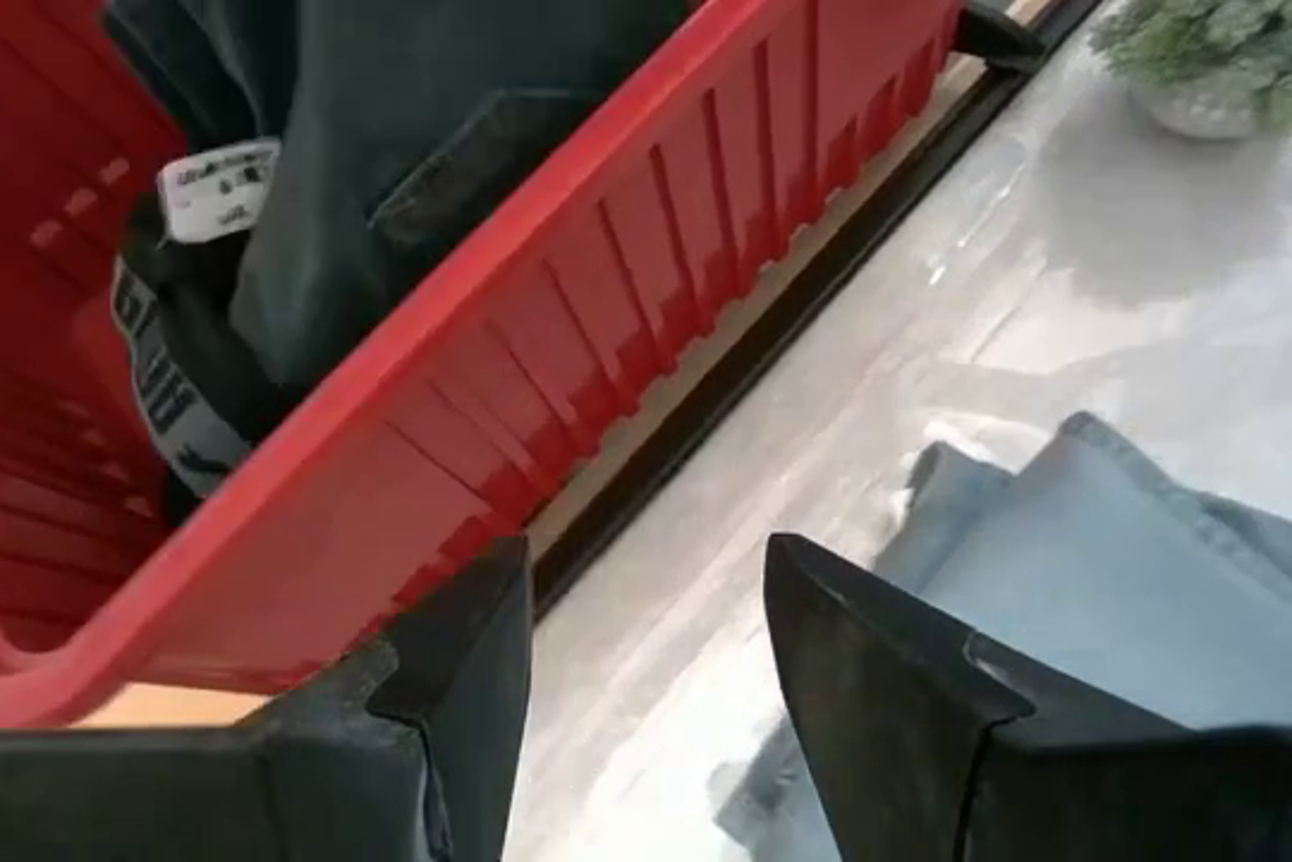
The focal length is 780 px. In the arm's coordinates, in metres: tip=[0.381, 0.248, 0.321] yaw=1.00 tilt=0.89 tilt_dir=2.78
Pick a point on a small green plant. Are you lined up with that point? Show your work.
Small green plant: pixel (1235, 46)
Going straight down, the gripper lands at: (756, 785)
Gap right in the picture ≈ 0.256 m
Gap up in the picture ≈ 0.295 m
Picture right, in the arm's axes = (cos(yaw), sin(yaw)) = (cos(1.00), sin(1.00)) = (0.540, 0.841)
Picture up, in the arm's axes = (-sin(yaw), cos(yaw)) = (-0.841, 0.540)
Move = gap right × picture right + gap up × picture up = 0.256 × (0.540, 0.841) + 0.295 × (-0.841, 0.540) = (-0.110, 0.375) m
Goal = tip + move = (0.381, 0.248) + (-0.110, 0.375) = (0.271, 0.623) m
Distance to move = √((-0.110)² + 0.375²) = 0.391 m
Lined up (within 0.02 m)? 0.391 ≥ 0.02, so no
